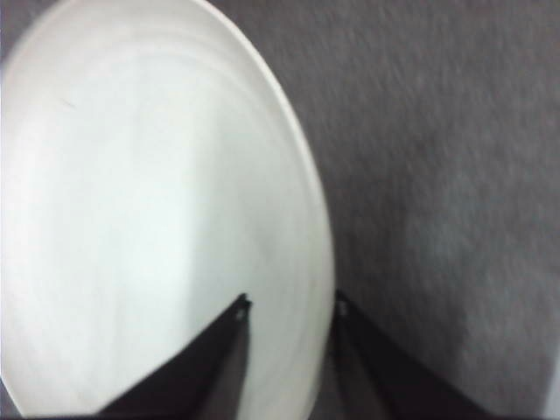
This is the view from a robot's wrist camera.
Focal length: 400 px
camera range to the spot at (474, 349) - 13cm
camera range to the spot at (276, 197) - 15cm
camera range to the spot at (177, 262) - 17cm
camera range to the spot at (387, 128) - 14cm
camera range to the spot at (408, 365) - 8cm
